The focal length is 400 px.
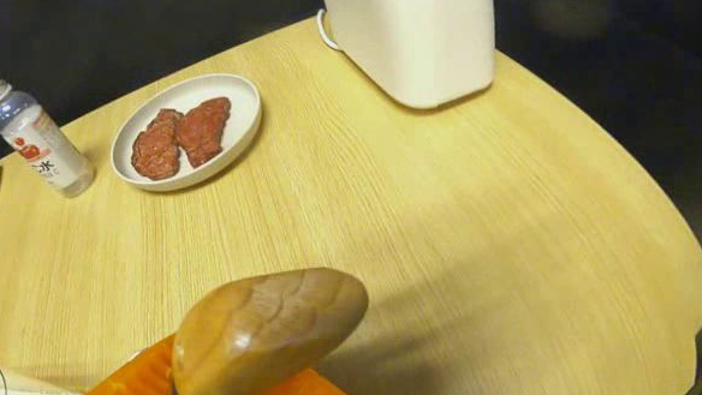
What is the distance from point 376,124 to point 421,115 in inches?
1.90

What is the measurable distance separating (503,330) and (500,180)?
141mm

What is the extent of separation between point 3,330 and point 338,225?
1.271 feet

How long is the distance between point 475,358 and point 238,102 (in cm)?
40.5

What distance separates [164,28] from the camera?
52.9 centimetres

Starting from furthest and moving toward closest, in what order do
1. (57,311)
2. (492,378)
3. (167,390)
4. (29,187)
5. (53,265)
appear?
1. (29,187)
2. (53,265)
3. (57,311)
4. (492,378)
5. (167,390)

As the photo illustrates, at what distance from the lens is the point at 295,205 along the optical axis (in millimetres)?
343

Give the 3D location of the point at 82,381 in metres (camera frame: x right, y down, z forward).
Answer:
(-0.209, 0.193, 0.239)

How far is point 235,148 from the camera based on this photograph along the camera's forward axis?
0.372 meters

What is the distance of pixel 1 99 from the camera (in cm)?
28.0

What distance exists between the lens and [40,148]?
13.01 inches

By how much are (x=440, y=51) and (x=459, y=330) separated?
25.6cm

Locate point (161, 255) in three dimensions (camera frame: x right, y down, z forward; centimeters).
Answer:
(-17.3, 6.5, 32.6)

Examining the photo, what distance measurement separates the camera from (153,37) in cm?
53.2

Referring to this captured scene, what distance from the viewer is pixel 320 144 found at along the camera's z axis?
1.274 ft

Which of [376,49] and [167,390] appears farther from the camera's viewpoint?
[376,49]

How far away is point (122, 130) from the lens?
42.9 cm

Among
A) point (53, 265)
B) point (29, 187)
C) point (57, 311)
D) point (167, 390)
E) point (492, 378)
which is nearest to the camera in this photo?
point (167, 390)

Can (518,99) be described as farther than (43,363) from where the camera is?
Yes

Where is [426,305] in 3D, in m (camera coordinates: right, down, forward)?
(0.058, 0.085, 0.264)

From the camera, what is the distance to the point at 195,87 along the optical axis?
46.9cm

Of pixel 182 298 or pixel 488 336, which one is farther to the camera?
pixel 182 298

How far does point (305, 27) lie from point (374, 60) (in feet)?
0.855
